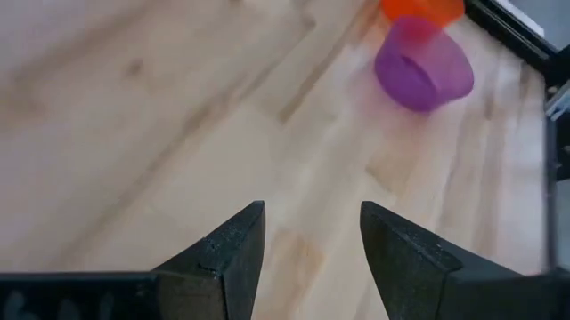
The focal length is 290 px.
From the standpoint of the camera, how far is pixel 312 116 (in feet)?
0.95

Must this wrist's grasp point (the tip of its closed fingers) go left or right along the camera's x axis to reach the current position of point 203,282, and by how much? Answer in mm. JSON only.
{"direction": "left", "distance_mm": 25}

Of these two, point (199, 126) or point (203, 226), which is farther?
point (199, 126)

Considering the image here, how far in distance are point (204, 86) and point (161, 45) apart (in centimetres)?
5.5

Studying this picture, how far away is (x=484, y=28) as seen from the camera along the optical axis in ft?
1.73

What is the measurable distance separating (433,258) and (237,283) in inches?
1.78

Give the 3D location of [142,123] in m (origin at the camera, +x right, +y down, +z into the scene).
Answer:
(-0.115, -0.031, 0.226)

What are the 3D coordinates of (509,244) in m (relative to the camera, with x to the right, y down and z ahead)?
(0.243, 0.090, 0.311)

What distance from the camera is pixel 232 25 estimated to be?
0.30m

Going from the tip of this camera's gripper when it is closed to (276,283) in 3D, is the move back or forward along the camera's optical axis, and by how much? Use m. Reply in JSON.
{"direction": "forward", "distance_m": 0.104}

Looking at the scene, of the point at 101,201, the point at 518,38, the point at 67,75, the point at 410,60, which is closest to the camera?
the point at 101,201

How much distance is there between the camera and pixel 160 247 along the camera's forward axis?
0.20 meters

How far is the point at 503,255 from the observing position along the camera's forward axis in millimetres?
302

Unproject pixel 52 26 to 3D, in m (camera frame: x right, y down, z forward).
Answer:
(-0.191, -0.112, 0.233)

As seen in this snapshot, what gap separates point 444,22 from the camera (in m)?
0.40

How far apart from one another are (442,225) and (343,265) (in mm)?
125

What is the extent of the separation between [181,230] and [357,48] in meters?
0.30

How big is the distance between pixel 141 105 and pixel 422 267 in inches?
9.22

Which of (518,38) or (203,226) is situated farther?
(518,38)

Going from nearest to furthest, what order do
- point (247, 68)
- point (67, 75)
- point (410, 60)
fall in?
point (67, 75), point (247, 68), point (410, 60)

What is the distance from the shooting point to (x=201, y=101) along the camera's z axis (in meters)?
0.25

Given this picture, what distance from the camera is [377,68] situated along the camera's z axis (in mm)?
351

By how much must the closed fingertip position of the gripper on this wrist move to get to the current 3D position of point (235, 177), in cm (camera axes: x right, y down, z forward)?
(-5.2, -0.7, 12.5)

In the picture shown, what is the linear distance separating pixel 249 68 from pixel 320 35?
0.12 metres

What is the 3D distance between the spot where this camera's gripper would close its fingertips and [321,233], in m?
0.14

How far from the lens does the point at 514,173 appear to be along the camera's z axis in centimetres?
37.4

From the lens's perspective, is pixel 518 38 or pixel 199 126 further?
pixel 518 38
